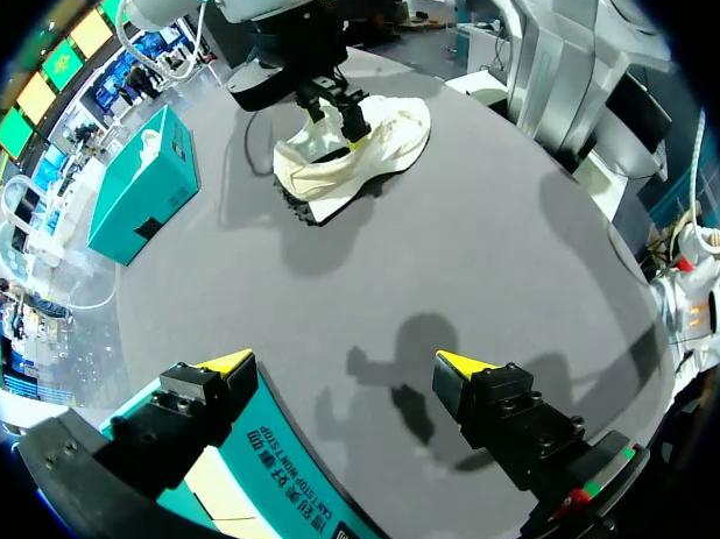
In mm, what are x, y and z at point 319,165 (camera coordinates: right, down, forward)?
(-49, -127, 281)

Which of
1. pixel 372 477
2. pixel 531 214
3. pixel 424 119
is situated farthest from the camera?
pixel 424 119

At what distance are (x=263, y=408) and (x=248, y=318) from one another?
130 mm

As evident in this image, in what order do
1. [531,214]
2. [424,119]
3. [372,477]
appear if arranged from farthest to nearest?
[424,119]
[531,214]
[372,477]

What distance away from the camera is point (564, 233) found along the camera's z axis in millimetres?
281

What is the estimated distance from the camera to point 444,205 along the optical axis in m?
0.328

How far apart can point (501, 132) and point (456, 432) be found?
0.500m

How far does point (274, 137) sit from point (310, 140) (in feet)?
0.631

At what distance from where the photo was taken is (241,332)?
1.032 feet

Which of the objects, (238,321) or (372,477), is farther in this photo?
(238,321)

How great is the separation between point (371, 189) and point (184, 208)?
0.406 m

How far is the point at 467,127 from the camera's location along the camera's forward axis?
0.374 metres

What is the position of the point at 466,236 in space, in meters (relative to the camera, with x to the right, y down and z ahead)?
(0.143, -0.043, 0.308)

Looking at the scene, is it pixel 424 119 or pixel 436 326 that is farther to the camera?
pixel 424 119

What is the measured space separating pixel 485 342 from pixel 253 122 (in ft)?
2.140

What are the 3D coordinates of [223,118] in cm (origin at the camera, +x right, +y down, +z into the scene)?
(-40.1, -44.5, 54.2)

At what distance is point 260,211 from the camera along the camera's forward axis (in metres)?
0.380

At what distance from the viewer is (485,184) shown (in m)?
0.329

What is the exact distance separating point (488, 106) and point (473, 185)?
0.666m

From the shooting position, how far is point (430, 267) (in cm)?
30.3

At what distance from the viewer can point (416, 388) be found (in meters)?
0.258

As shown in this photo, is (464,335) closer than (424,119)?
Yes

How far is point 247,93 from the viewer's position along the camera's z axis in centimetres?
15.2
